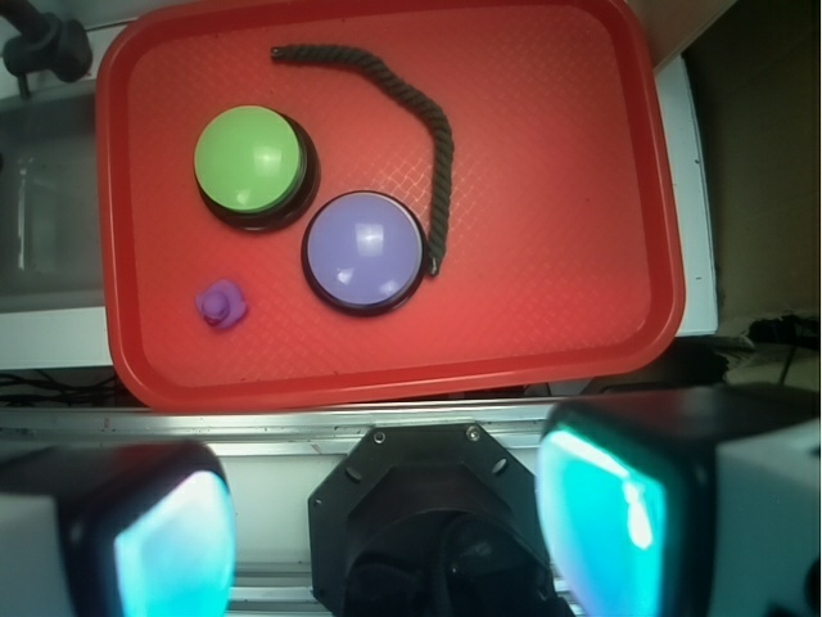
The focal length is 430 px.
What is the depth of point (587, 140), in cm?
31.3
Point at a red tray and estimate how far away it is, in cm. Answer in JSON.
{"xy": [565, 194], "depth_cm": 31.1}
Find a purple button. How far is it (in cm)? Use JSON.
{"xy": [362, 252], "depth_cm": 27.4}
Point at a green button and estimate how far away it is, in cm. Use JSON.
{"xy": [253, 160], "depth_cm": 27.3}
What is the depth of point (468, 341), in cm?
30.4
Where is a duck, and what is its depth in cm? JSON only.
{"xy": [221, 304], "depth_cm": 28.3}
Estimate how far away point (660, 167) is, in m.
0.305
